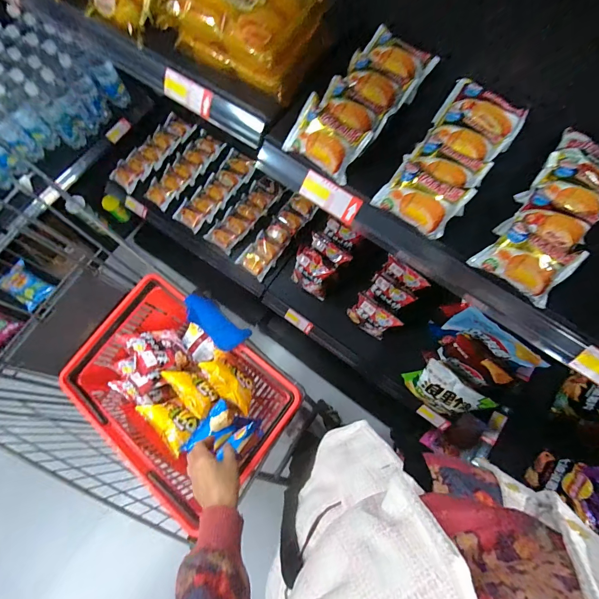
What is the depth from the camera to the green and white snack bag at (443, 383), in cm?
84.9
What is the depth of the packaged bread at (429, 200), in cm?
43.8
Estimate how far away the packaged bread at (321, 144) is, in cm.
45.5
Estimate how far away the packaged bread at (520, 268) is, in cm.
42.3
